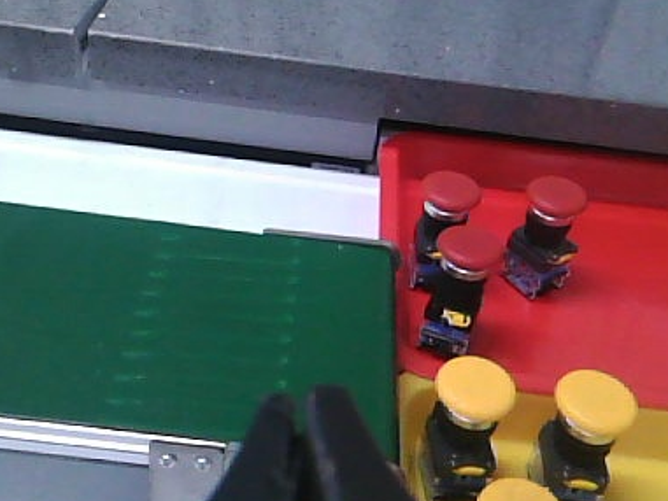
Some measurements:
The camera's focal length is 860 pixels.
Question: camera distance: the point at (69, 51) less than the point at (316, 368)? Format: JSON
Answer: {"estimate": false}

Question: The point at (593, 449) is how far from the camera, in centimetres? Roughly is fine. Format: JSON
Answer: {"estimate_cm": 42}

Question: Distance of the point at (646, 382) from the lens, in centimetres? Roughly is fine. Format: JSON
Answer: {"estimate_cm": 53}

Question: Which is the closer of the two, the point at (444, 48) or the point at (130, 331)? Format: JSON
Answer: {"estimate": "point at (130, 331)"}

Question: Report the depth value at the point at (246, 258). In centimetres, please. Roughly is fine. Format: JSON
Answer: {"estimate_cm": 48}

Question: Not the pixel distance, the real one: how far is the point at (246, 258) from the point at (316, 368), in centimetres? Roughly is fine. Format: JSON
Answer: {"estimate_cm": 9}

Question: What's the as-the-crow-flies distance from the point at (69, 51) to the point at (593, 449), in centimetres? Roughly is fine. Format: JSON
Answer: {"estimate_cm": 44}

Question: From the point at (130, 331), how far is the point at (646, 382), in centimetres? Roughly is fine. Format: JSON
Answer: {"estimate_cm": 31}

